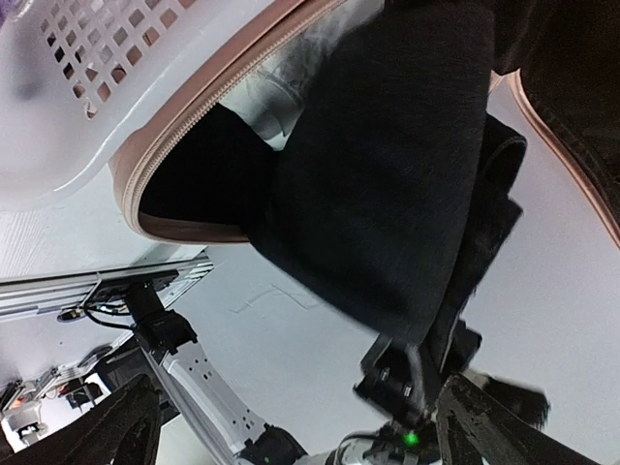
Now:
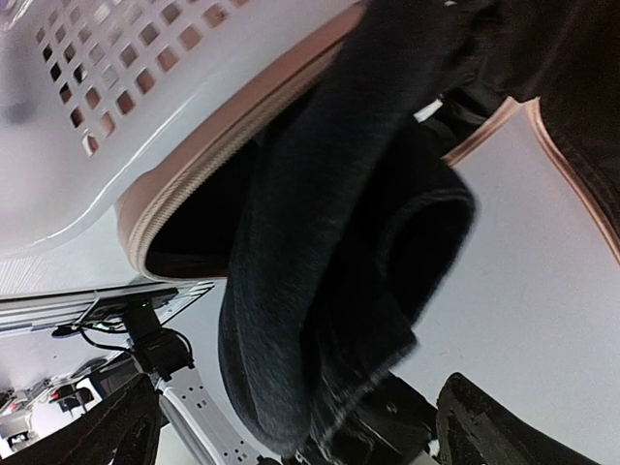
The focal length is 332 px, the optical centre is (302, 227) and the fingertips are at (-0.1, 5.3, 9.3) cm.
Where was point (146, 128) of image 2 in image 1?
[135, 92]
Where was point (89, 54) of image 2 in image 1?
[88, 38]
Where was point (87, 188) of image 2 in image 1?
[88, 146]
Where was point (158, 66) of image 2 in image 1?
[144, 42]
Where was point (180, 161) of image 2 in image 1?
[165, 119]
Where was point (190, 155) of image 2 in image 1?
[173, 113]
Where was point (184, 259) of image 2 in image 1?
[176, 222]
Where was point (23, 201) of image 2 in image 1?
[30, 160]
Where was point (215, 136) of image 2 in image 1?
[194, 95]
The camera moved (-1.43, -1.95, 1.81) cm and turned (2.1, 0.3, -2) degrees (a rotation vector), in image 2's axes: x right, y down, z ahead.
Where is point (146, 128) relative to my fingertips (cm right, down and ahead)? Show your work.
Same point in image 1: (135, 92)
Lens distortion: too large to triangulate
Depth by eye ≈ 9.4 cm
Right of the camera ≈ -4.9 cm
Down from the camera ≈ -3.2 cm
Offset = (right, down, depth) − fingertips = (-4.9, -3.2, 9.4) − (-0.1, 5.3, 9.3) = (-4.8, -8.5, 0.1) cm
Between the fingers? no
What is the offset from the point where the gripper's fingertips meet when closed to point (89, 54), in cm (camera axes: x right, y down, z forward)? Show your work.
Same point in image 1: (88, 38)
Lens distortion: too large to triangulate
Depth by eye ≈ 9.4 cm
Right of the camera ≈ -7.9 cm
Down from the camera ≈ -6.4 cm
Offset = (right, down, depth) − fingertips = (-7.9, -6.4, 9.4) − (-0.1, 5.3, 9.3) = (-7.8, -11.7, 0.1) cm
Between the fingers? no
